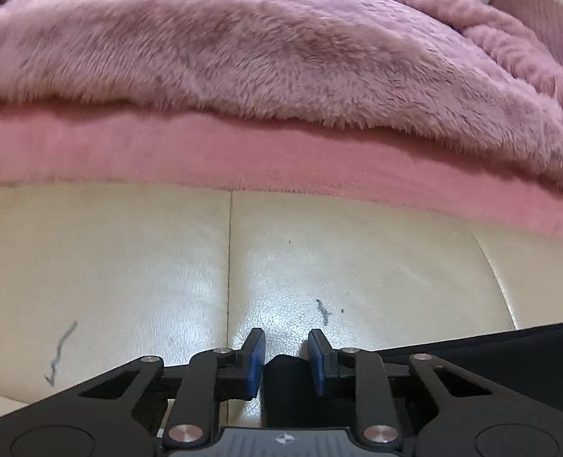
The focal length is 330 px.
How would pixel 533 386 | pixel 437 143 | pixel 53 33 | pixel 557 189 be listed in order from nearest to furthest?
pixel 533 386 → pixel 53 33 → pixel 437 143 → pixel 557 189

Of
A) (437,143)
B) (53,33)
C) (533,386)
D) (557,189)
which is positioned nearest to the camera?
(533,386)

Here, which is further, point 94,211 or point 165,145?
point 165,145

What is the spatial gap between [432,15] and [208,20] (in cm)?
122.7

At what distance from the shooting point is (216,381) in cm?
8.3

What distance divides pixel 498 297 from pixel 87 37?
38.2cm

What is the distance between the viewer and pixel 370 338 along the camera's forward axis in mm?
172

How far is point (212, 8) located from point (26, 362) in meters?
0.273

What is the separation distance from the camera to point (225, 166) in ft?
0.799

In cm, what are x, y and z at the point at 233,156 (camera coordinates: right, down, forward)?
(-3.7, -5.5, 24.8)

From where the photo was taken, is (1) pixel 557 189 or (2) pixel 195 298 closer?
(2) pixel 195 298

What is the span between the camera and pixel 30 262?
0.163 meters

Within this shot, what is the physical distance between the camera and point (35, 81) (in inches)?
7.88

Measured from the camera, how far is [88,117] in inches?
9.11

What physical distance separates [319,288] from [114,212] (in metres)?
0.142

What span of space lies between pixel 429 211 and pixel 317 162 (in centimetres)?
10.3

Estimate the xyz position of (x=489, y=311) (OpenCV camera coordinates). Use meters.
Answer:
(0.150, 0.056, 0.198)

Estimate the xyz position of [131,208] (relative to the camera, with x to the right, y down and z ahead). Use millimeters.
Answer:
(-101, -15, 206)

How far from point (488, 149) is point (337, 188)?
0.608 ft

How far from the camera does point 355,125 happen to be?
0.272m

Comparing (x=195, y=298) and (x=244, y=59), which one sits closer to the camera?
(x=195, y=298)

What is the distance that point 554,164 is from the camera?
12.32 inches

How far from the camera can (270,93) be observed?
0.817 feet
